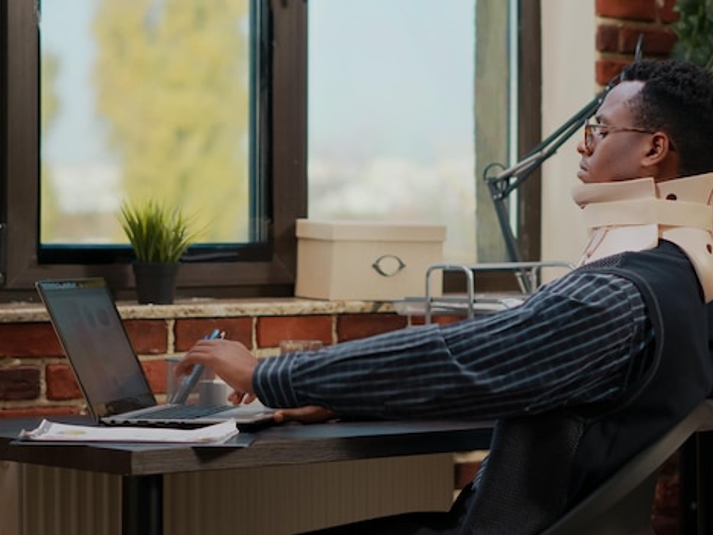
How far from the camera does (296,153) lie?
10.8ft

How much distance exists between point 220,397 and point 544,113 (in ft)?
4.79

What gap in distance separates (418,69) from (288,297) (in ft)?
2.02

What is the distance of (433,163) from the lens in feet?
11.5

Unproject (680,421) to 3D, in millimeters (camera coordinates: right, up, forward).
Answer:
(404, -192, 1923)

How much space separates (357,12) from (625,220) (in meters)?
1.48

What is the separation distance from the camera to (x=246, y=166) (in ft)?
10.7

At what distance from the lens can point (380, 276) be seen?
3.19 metres

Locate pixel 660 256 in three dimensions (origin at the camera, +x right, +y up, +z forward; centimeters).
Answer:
(39, 1, 197)

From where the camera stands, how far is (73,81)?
3.02 m

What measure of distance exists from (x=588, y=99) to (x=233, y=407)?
1.50 metres

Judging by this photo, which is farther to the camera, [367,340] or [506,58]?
[506,58]

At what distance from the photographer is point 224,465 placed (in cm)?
191

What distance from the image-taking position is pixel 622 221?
204cm

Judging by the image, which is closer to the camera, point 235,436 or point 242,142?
point 235,436

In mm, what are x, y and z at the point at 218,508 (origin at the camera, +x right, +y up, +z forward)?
(-248, -434, 2776)

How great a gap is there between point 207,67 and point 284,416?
123 cm

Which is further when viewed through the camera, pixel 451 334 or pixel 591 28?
pixel 591 28

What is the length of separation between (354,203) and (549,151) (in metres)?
0.47

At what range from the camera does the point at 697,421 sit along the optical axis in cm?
195

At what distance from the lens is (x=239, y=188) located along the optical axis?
3.27 meters
